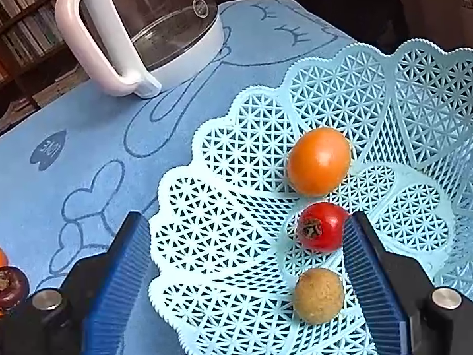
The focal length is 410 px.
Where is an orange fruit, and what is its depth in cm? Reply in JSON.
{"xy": [318, 160], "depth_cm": 23.2}
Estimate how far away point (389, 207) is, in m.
0.218
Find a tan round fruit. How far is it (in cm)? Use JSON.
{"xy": [318, 289], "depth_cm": 17.5}
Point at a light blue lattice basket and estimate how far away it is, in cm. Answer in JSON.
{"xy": [458, 154], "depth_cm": 21.3}
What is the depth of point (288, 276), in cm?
21.4
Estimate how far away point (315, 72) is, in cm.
27.3
